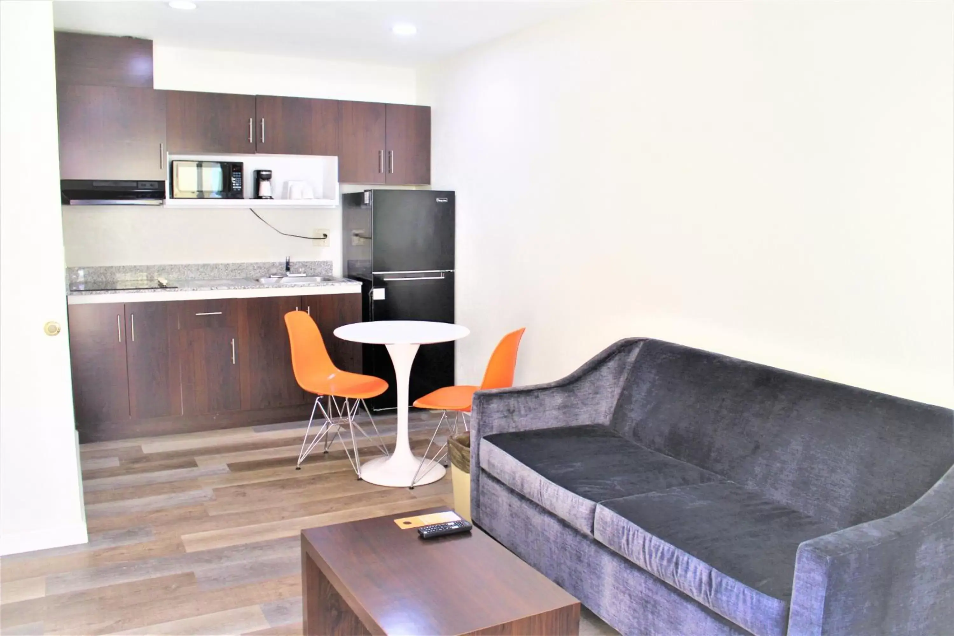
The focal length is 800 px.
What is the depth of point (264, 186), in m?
5.855
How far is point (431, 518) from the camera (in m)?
2.807
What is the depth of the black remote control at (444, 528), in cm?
269.9
